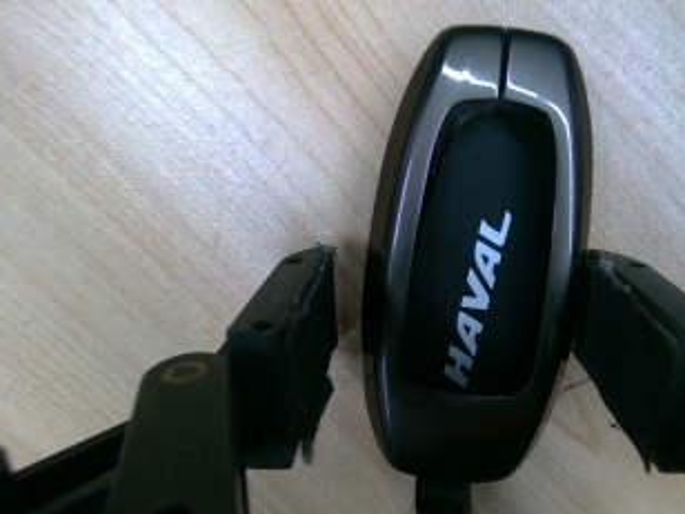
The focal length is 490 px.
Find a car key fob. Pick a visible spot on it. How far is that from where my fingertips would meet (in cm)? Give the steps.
Where the fingertips would meet: at (455, 294), depth ≈ 11.2 cm
Car key fob: at (479, 234), depth ≈ 9.5 cm
Forward = object depth - fingertip depth = 9.5 - 11.2 = -1.7 cm
Right of the fingertips ≈ 0.3 cm
Down from the fingertips ≈ -1.3 cm
Total distance = √(forward² + right² + down²) = √((-1.7)² + 0.3² + (-1.3)²) = 2.2 cm
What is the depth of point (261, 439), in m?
0.070
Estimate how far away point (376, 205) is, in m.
0.092
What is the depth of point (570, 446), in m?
0.121
